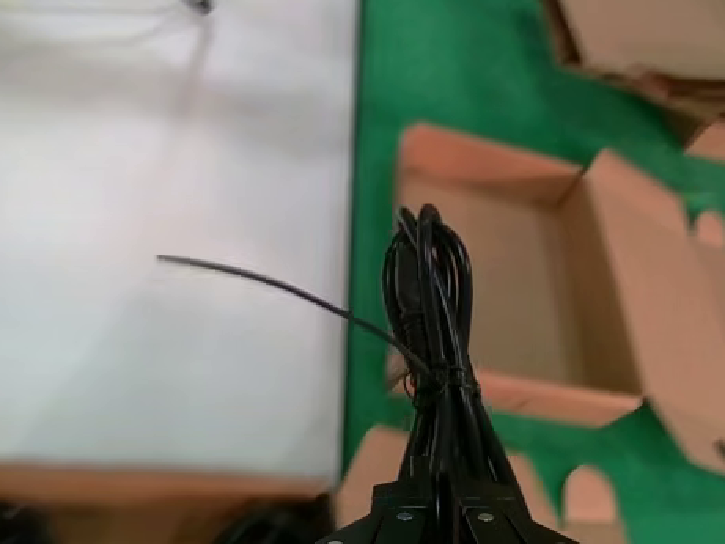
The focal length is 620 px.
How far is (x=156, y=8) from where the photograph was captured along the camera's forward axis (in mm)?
639

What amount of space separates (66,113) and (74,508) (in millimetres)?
326

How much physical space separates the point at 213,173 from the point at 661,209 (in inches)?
18.04

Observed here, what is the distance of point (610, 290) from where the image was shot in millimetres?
511

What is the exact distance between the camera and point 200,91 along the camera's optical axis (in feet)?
1.94

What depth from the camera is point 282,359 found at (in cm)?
46.2

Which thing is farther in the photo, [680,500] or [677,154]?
[677,154]

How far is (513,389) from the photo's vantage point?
420 millimetres

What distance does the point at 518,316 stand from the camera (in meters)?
0.53

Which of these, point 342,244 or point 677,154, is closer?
point 342,244

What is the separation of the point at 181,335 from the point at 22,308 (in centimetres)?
10.1

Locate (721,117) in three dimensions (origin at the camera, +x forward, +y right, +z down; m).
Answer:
(0.713, 0.441, -0.191)

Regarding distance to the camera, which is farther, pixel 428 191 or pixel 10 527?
pixel 428 191

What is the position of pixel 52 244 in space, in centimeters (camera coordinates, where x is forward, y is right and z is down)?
(45.6, -21.9, -2.0)

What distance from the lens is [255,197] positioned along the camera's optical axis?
1.775 ft

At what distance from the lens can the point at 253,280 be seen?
493mm

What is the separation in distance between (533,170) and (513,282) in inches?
4.76

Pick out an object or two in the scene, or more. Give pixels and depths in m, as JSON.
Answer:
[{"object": "empty box", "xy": [543, 269], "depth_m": 0.573}]
